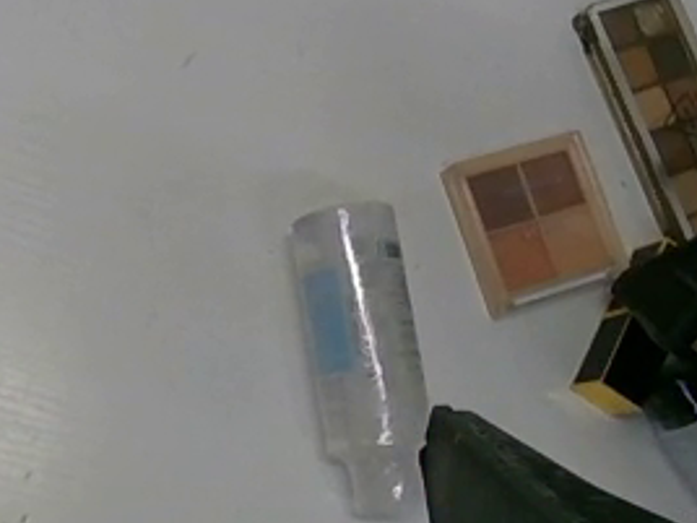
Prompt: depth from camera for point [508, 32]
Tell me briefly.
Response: Seen from the camera, point [508, 32] lies at a depth of 48.3cm.

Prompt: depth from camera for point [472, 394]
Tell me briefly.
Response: Seen from the camera, point [472, 394] lies at a depth of 43.7cm.

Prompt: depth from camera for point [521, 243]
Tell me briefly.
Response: Seen from the camera, point [521, 243] lies at a depth of 45.5cm.

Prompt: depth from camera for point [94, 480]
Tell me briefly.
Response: Seen from the camera, point [94, 480] lies at a depth of 37.4cm.

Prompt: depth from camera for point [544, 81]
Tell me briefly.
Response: Seen from the camera, point [544, 81] lies at a depth of 48.4cm.

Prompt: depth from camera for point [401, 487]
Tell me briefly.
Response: Seen from the camera, point [401, 487] lies at a depth of 40.8cm.

